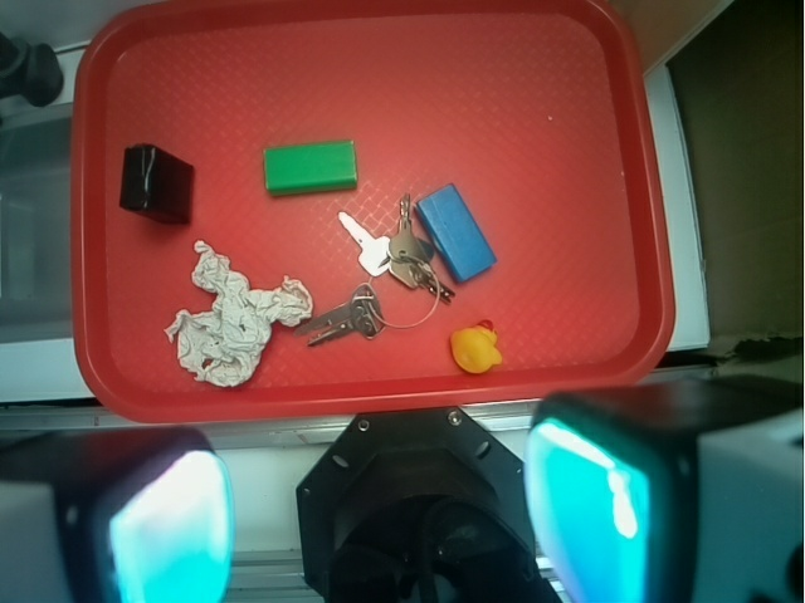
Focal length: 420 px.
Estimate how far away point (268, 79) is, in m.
0.305
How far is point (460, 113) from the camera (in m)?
0.306
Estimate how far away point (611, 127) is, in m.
0.308
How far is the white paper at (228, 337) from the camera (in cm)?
28.7
